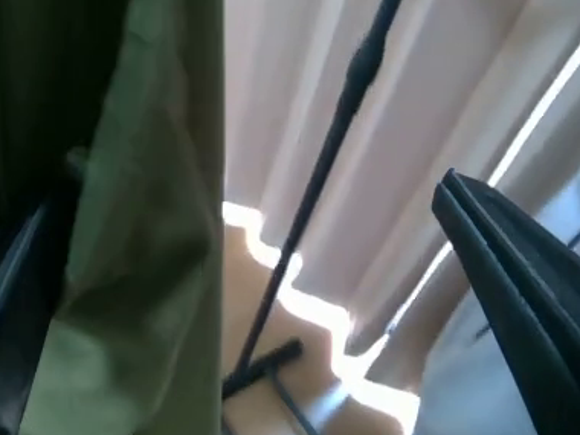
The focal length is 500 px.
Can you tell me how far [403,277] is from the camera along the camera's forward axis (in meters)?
1.014

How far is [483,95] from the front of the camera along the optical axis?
74.8cm

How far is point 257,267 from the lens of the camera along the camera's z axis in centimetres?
137.2

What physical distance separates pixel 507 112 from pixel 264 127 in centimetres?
57.3

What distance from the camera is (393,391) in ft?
3.947

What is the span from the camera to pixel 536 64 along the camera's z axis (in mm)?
680

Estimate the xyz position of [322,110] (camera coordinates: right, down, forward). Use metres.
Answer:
(0.061, -0.206, 0.976)

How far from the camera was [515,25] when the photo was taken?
67.9 centimetres

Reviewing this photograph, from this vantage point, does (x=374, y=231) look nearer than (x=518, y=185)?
No

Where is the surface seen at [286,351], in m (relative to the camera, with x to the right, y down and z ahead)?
(-0.012, 0.327, 1.216)

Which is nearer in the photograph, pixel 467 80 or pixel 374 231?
pixel 467 80

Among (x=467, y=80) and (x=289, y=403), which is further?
(x=289, y=403)

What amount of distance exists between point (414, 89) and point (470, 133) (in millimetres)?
118

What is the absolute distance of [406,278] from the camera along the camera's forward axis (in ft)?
3.311

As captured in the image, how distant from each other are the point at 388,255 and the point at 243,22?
1.911 ft

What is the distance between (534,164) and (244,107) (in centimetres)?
65.7

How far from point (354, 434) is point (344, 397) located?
3.30 inches

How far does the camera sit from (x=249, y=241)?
1.407 meters

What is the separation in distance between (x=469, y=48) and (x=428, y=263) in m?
0.394

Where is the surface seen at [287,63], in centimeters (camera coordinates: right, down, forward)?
(-0.6, -31.6, 102.3)

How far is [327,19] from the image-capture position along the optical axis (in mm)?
893
